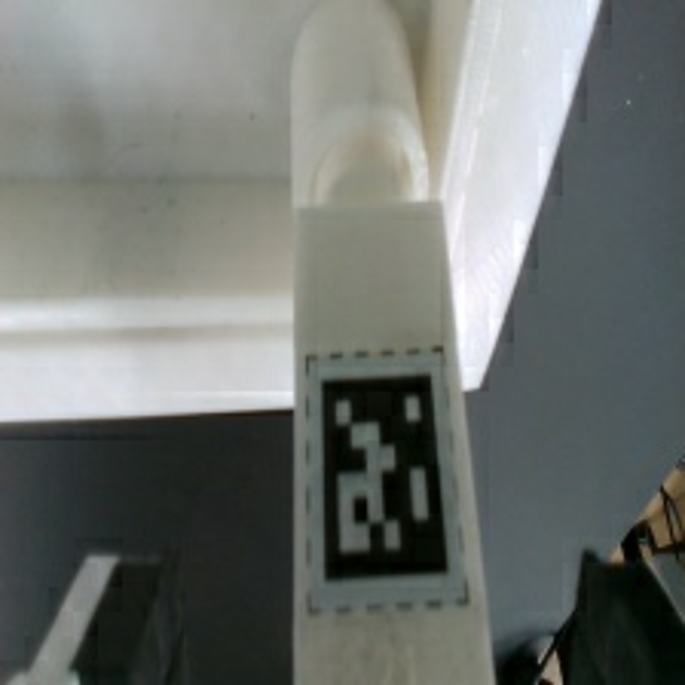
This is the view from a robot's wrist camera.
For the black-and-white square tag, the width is 1.0 inches.
